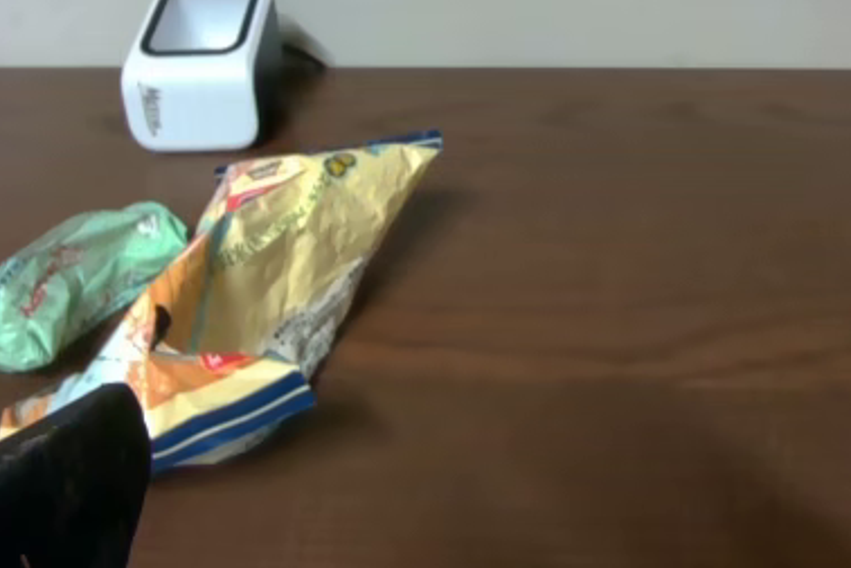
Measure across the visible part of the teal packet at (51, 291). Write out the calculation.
Real span ~ 4.9 cm
Edges: (20, 250), (82, 333)
Span in the image = sqrt((82 - 20)**2 + (333 - 250)**2) = 104 px
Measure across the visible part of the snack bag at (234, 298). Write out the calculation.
Real span ~ 7.6 cm
Edges: (184, 252), (313, 371)
Span in the image = sqrt((313 - 184)**2 + (371 - 252)**2) = 176 px
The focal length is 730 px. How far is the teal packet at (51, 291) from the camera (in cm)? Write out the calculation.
Distance from the camera = focal length * real span / span in the image = 730 * 4.9 / 104 = 34.4 cm
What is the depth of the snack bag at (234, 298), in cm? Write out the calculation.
Distance from the camera = focal length * real span / span in the image = 730 * 7.6 / 176 = 31.5 cm
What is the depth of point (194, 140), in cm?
49.3
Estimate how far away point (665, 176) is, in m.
0.453
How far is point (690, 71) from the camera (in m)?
0.590
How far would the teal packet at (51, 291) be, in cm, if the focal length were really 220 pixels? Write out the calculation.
Distance from the camera = focal length * real span / span in the image = 220 * 4.9 / 104 = 10.4 cm
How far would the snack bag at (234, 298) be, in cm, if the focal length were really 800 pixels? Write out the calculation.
Distance from the camera = focal length * real span / span in the image = 800 * 7.6 / 176 = 34.5 cm
